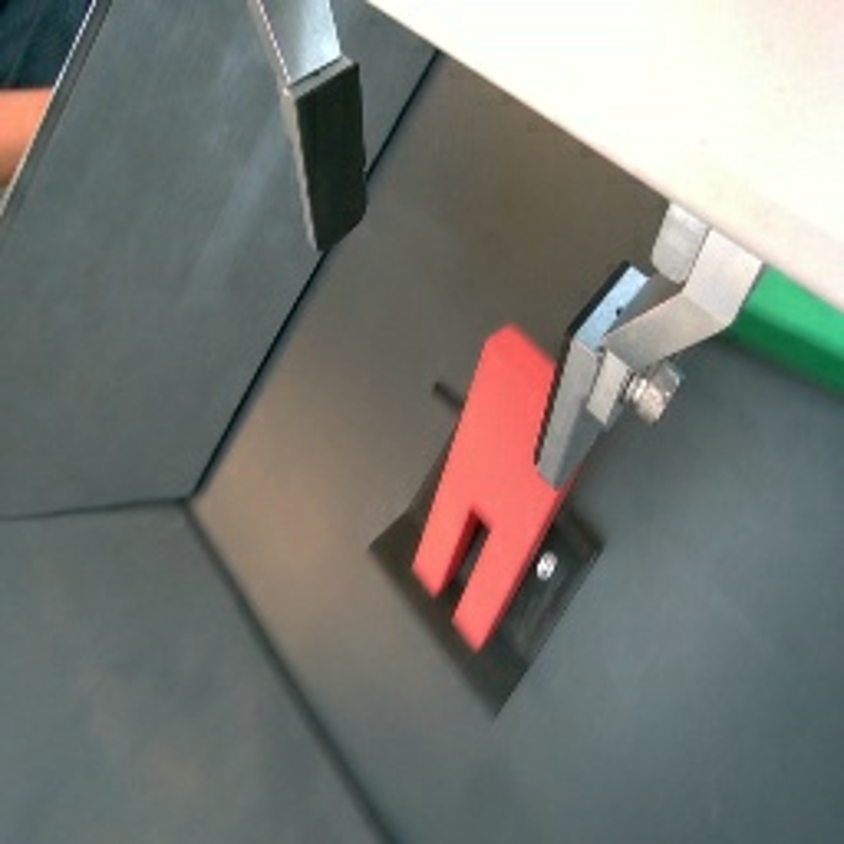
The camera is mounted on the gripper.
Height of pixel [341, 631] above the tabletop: 0.0 in.
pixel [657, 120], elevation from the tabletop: 11.4 in.
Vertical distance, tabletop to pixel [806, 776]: 0.0 in.
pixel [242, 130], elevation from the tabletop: 2.8 in.
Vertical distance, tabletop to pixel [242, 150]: 2.6 in.
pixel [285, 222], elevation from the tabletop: 1.3 in.
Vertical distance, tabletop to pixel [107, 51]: 5.4 in.
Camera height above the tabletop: 14.5 in.
